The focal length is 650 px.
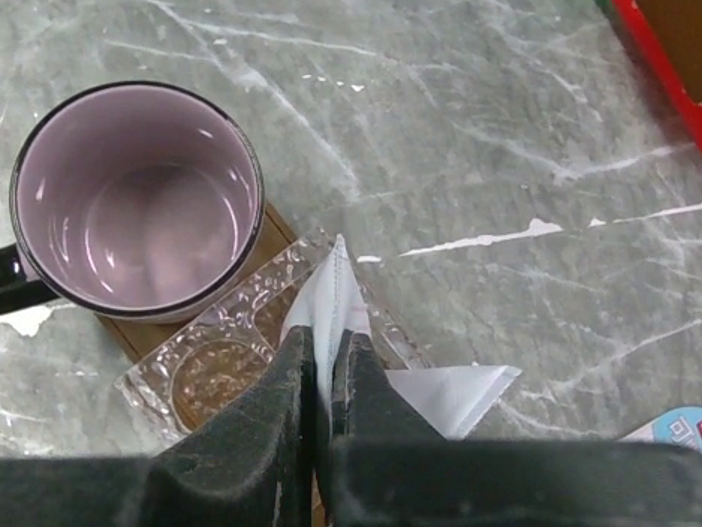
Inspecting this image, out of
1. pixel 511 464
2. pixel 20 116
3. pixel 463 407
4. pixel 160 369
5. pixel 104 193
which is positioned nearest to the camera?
pixel 511 464

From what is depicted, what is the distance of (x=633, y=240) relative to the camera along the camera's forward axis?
1.293ft

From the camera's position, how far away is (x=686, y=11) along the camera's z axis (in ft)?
1.042

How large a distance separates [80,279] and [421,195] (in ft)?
0.635

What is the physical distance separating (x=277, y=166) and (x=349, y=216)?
0.049 meters

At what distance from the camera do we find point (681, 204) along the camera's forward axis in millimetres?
404

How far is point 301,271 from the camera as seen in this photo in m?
0.246

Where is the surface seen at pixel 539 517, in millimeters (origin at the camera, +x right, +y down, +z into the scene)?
(9, 12, 31)

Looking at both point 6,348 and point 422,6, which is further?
point 422,6

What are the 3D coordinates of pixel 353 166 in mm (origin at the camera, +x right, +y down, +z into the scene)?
(2, -55, 371)

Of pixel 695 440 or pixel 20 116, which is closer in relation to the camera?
pixel 20 116

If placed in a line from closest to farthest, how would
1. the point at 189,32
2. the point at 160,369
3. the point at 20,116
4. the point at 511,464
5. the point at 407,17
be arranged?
the point at 511,464 < the point at 160,369 < the point at 20,116 < the point at 189,32 < the point at 407,17

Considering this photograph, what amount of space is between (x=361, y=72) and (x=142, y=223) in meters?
0.156

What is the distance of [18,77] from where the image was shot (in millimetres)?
347

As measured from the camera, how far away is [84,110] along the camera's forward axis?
0.243 m

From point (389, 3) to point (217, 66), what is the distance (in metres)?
0.111

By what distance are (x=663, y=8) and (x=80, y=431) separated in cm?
36.4

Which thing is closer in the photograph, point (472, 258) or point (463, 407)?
point (463, 407)

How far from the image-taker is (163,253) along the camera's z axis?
313mm

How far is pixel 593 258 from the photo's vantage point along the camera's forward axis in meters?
0.388

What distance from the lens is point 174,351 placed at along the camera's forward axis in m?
0.238

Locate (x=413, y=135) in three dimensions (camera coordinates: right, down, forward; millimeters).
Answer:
(37, -75, 380)

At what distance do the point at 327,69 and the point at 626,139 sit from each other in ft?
0.629
